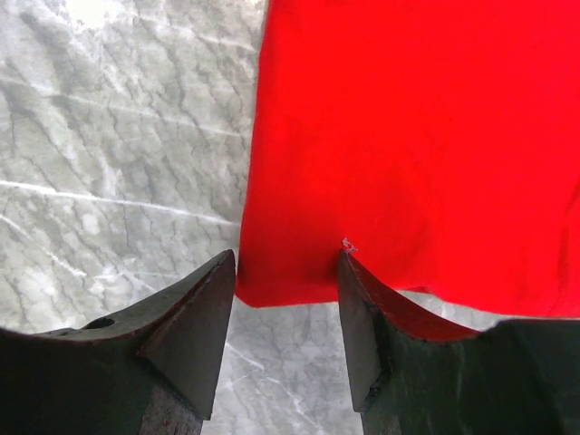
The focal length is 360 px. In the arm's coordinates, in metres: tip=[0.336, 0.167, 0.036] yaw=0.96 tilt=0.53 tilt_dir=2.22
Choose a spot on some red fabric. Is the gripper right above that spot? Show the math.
Red fabric: at (418, 126)
Spot straight below the gripper: (283, 255)
Gap right in the picture: about 0.062 m
Gap up in the picture: about 0.052 m
Picture right, in the arm's axes = (cos(yaw), sin(yaw)) = (cos(0.96), sin(0.96)) = (0.574, 0.819)
Picture up, in the arm's axes = (-sin(yaw), cos(yaw)) = (-0.819, 0.574)
Move = gap right * picture right + gap up * picture up = 0.062 * (0.574, 0.819) + 0.052 * (-0.819, 0.574) = (-0.007, 0.081) m
Goal = tip + move = (0.336, 0.167) + (-0.007, 0.081) = (0.329, 0.248) m
Length of the move = sqrt((-0.007)^2 + 0.081^2) = 0.081 m
Lined up (within 0.02 m)? 0.081 >= 0.02, so no
